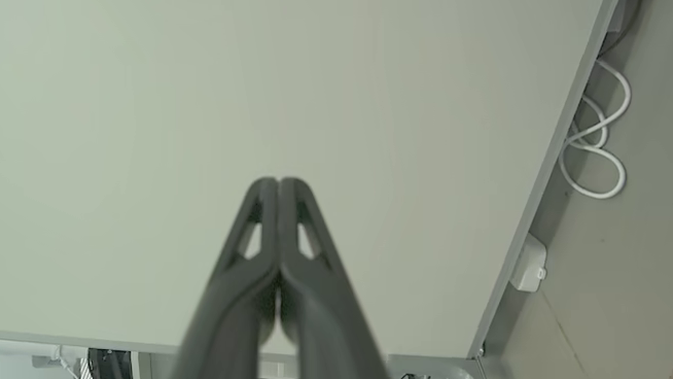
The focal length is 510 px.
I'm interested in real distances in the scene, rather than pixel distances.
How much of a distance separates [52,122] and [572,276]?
85.5 centimetres

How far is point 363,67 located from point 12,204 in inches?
23.63

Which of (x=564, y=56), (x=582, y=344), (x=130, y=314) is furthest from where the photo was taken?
(x=130, y=314)

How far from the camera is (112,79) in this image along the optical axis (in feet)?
2.224

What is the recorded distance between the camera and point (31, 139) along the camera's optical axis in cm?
71.0

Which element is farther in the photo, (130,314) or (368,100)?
(130,314)

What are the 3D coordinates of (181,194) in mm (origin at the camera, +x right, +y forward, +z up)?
(-250, 787, -8)

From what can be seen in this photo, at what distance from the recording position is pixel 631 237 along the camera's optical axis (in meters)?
0.740

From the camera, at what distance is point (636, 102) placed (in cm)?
74.1

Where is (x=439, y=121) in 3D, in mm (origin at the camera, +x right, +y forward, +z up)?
(152, 765, 103)

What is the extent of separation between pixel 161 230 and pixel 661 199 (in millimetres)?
729

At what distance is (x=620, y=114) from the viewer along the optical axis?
77.4 centimetres

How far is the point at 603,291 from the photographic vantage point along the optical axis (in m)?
0.787

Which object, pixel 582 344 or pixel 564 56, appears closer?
pixel 564 56

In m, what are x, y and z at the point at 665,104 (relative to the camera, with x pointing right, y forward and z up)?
(0.431, 0.692, 0.113)

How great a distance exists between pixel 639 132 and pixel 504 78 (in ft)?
0.649

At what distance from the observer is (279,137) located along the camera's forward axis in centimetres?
75.3

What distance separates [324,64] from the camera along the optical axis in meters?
0.702

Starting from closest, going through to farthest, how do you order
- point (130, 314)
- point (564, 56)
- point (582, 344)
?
point (564, 56) → point (582, 344) → point (130, 314)

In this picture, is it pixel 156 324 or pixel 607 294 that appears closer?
pixel 607 294

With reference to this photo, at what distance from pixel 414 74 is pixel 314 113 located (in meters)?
0.153

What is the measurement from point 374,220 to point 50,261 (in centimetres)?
56.2

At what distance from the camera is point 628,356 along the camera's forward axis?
2.390 feet
